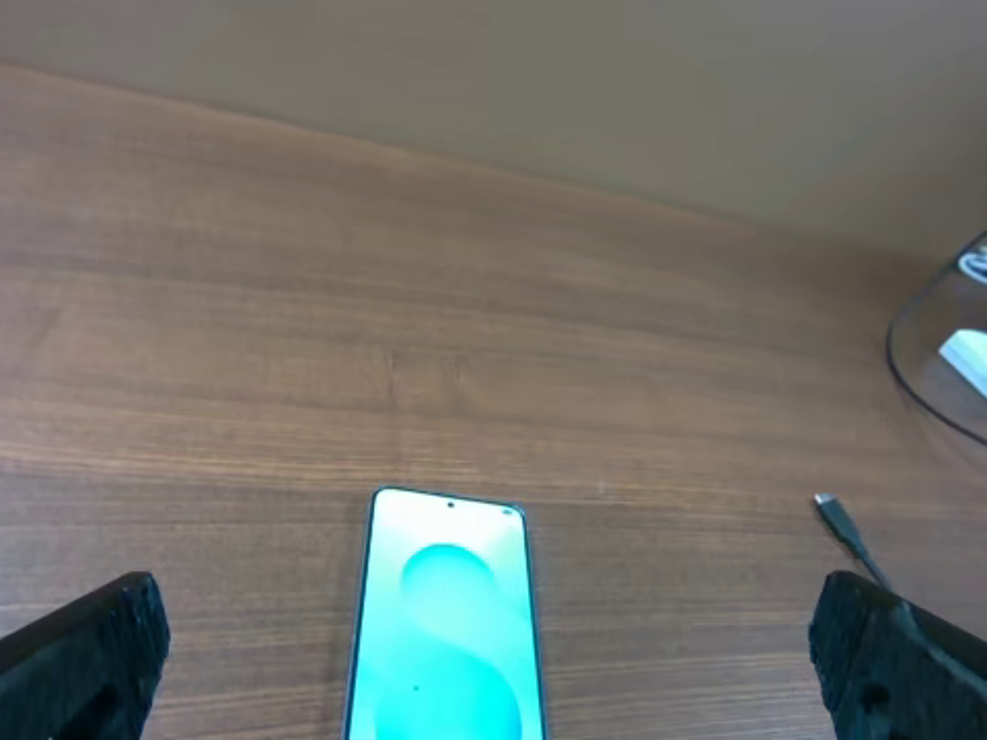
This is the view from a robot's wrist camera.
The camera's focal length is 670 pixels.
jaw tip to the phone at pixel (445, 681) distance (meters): 0.157
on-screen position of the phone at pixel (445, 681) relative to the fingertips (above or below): below
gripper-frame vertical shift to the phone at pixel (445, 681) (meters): down: 0.128
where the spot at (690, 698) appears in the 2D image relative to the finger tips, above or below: below
